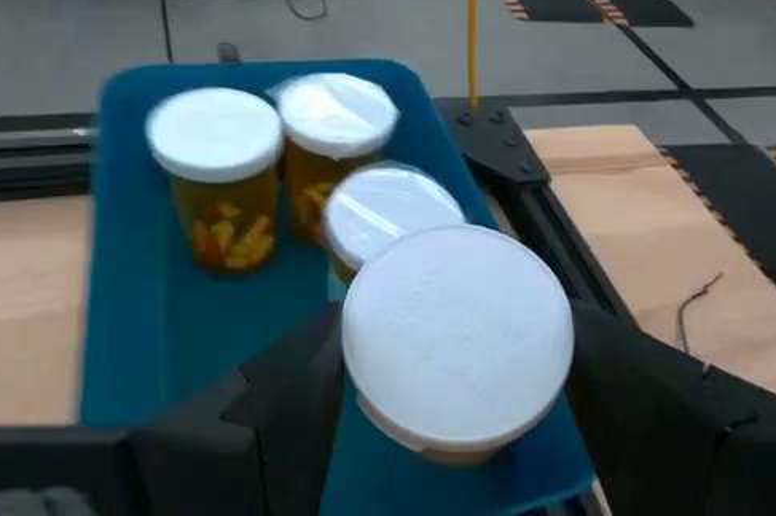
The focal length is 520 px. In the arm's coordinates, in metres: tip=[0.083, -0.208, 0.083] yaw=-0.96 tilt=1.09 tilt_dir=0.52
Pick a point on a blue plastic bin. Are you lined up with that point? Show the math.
Blue plastic bin: at (182, 322)
Where the gripper would land if lowered straight down: (448, 320)
Offset right in the picture ≈ -0.079 m
Offset up in the picture ≈ 0.047 m
Picture right, in the arm's axes = (cos(yaw), sin(yaw)) = (cos(-0.96), sin(-0.96)) = (0.574, -0.819)
Picture up, in the arm's axes = (-sin(yaw), cos(yaw)) = (0.819, 0.574)
Move = offset right · picture right + offset up · picture up = -0.079 · (0.574, -0.819) + 0.047 · (0.819, 0.574) = (-0.007, 0.092) m
Goal = tip + move = (0.083, -0.208) + (-0.007, 0.092) = (0.076, -0.116) m
Distance to move = √((-0.007)² + 0.092²) = 0.092 m
Lined up (within 0.02 m)? 0.092 ≥ 0.02, so no
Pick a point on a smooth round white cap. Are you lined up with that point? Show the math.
Smooth round white cap: at (214, 131)
Where the gripper would land if lowered straight down: (448, 320)
Offset right in the picture ≈ -0.070 m
Offset up in the picture ≈ 0.085 m
Picture right, in the arm's axes = (cos(yaw), sin(yaw)) = (cos(-0.96), sin(-0.96)) = (0.574, -0.819)
Picture up, in the arm's axes = (-sin(yaw), cos(yaw)) = (0.819, 0.574)
Move = offset right · picture right + offset up · picture up = -0.070 · (0.574, -0.819) + 0.085 · (0.819, 0.574) = (0.029, 0.106) m
Goal = tip + move = (0.083, -0.208) + (0.029, 0.106) = (0.112, -0.102) m
Distance to move = √(0.029² + 0.106²) = 0.110 m
Lined up (within 0.02 m)? 0.110 ≥ 0.02, so no
